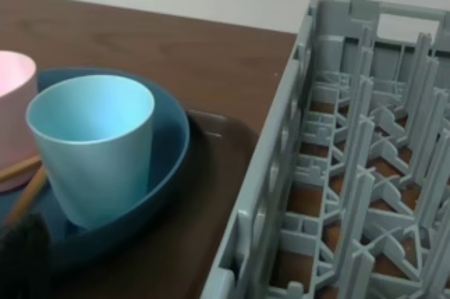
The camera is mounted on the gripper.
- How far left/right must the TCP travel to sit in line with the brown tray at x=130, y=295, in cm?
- 8.0 centimetres to the left.
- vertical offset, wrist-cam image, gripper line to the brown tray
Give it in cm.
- 15.4 centimetres down.
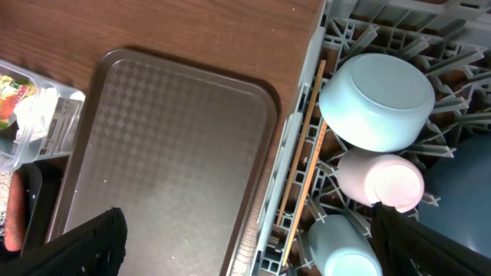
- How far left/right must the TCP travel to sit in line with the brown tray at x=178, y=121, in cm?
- 10.4 centimetres to the left.
